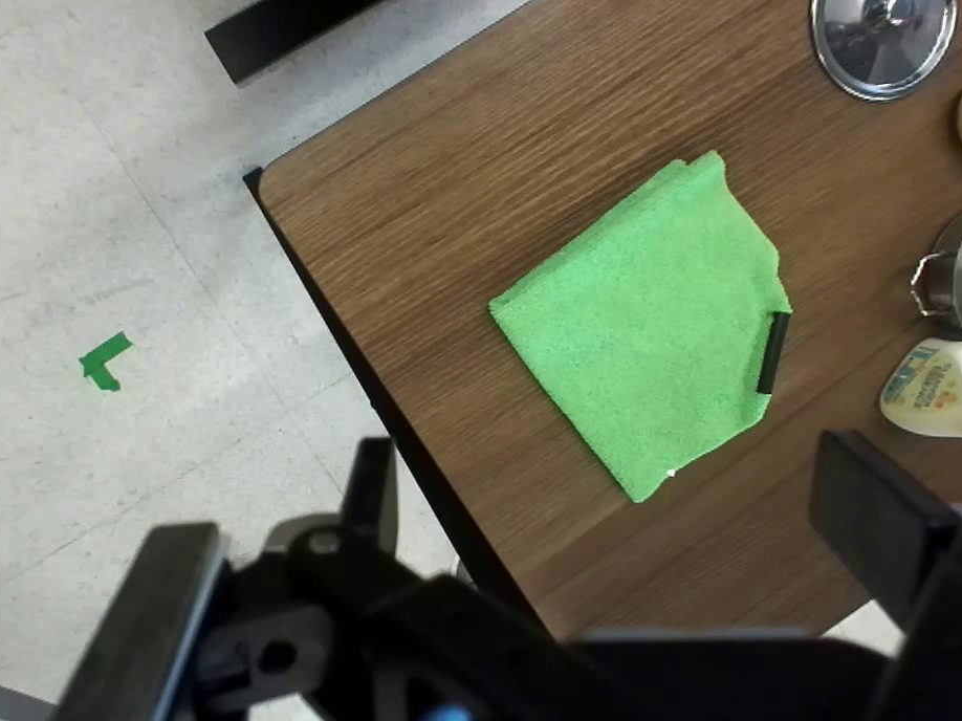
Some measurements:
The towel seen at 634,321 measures 16.0 cm across.
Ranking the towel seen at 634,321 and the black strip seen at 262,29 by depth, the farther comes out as the black strip.
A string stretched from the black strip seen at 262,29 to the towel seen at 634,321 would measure 80.7 cm.
